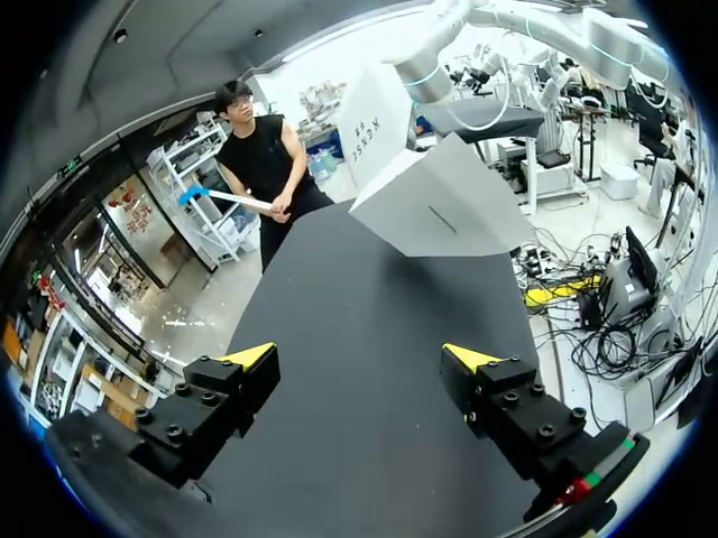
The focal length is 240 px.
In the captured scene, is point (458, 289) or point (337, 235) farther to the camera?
point (337, 235)

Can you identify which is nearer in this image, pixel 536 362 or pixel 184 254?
pixel 536 362

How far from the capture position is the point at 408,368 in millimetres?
336

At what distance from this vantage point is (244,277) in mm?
2488

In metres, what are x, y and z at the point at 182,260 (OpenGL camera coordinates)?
(-3.507, 0.048, -3.697)

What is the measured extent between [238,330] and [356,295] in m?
0.356

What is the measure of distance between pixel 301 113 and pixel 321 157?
61.54 inches

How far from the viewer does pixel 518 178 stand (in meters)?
1.585

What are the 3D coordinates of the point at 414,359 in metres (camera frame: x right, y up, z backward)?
(0.084, -0.150, -0.342)

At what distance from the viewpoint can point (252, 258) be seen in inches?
108.50

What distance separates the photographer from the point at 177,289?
3.217 metres

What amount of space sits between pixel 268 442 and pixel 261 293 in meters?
0.435

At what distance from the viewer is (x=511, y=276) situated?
36.8 cm

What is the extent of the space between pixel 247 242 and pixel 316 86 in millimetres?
3481

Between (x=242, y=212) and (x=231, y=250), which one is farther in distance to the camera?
(x=242, y=212)

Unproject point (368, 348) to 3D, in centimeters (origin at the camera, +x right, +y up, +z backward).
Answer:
(1.3, -14.7, -39.2)

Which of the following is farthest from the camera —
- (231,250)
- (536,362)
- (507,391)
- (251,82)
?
(251,82)

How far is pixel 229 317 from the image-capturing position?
203.3cm

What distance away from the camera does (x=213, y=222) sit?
8.918 feet

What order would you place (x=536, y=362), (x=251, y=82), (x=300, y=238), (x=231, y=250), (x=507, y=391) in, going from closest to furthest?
(x=507, y=391), (x=536, y=362), (x=300, y=238), (x=231, y=250), (x=251, y=82)

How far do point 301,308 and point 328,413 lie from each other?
0.871 feet

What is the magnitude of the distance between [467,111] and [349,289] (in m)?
1.599

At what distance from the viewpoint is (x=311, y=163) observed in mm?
3634
